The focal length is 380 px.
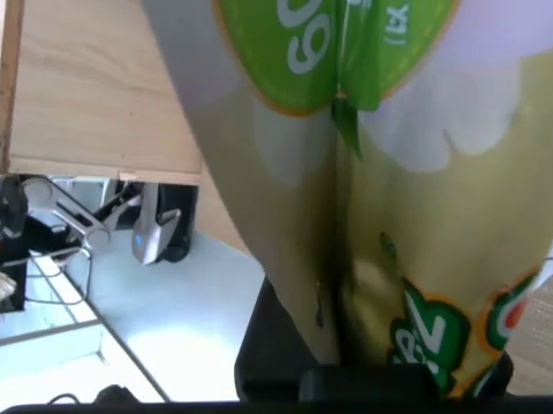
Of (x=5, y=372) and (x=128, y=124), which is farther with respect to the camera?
(x=5, y=372)

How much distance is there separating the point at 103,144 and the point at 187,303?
1.46 metres

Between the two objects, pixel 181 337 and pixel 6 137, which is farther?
pixel 181 337

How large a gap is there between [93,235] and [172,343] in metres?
0.68

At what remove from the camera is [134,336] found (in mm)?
2250

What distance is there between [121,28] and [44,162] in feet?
0.65

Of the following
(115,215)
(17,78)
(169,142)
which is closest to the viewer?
(17,78)

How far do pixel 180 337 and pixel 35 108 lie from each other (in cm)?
163.9

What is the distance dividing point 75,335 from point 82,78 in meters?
2.48

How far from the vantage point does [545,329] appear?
10.23 inches

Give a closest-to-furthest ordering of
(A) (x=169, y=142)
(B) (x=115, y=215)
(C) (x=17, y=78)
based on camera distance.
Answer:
(C) (x=17, y=78)
(A) (x=169, y=142)
(B) (x=115, y=215)

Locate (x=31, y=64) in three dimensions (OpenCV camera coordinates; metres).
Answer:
(-0.279, -0.164, 0.456)

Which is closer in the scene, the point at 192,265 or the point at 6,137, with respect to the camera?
the point at 6,137

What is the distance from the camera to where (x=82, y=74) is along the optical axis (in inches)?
19.23

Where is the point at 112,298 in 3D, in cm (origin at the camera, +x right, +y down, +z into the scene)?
(-102.6, 57.7, 247.3)

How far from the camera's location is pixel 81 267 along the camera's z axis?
286.4 centimetres

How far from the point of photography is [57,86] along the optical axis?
0.48m

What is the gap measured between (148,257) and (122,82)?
52.62 inches

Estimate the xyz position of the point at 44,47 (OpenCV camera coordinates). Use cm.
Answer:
(-26.6, -18.4, 45.6)

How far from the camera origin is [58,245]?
2.71m

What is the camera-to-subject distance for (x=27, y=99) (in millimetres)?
465

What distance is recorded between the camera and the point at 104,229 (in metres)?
1.74

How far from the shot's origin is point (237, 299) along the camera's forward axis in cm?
161.6
